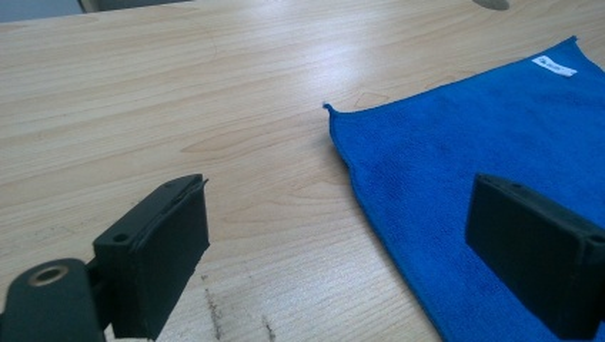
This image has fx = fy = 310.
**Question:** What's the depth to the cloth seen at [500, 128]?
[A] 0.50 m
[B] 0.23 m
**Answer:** [B] 0.23 m

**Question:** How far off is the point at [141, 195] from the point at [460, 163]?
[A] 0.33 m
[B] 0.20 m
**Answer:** [B] 0.20 m

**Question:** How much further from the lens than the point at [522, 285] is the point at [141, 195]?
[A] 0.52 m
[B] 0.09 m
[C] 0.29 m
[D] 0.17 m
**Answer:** [B] 0.09 m

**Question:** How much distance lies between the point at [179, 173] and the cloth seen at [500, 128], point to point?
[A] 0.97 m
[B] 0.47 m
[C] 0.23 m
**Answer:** [C] 0.23 m

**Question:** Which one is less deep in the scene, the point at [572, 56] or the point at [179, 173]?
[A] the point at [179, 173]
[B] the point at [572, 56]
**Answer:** [A] the point at [179, 173]

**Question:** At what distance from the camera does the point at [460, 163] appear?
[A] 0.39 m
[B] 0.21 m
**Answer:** [B] 0.21 m

